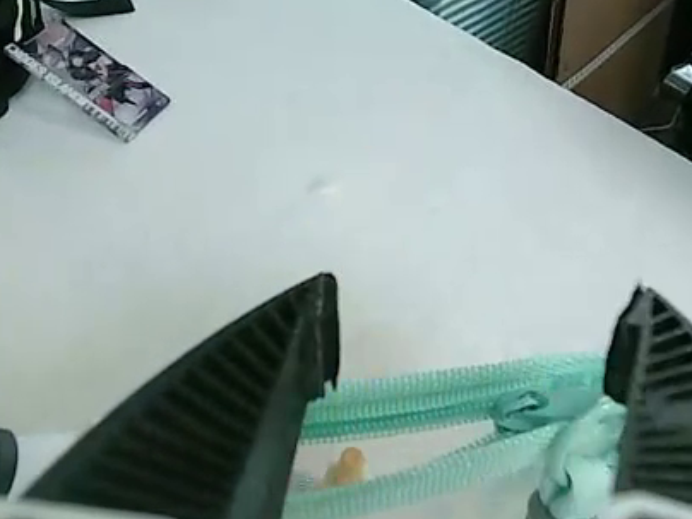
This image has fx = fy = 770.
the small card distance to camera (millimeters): 517
